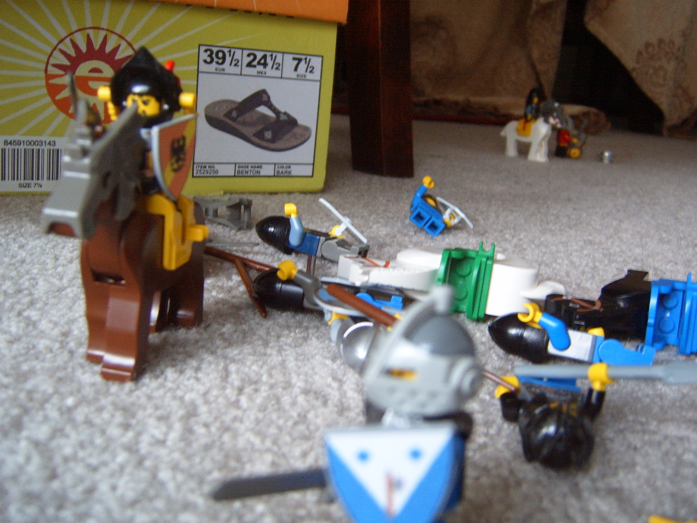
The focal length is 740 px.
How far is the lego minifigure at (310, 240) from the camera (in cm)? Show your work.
Endpoints: (255, 226), (368, 249)
Physical size ≈ 4.6 cm
Size in the image = √((368 − 255)² + (249 − 226)²) = 115 px
Depth = focal length × physical size / size in the image = 740 × 4.6 / 115 = 29.6 cm
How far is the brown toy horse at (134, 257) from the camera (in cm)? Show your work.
Endpoints: (134, 104), (120, 381)
Physical size ≈ 6.9 cm
Size in the image = √((134 − 120)² + (381 − 104)²) = 277 px
Depth = focal length × physical size / size in the image = 740 × 6.9 / 277 = 18.4 cm
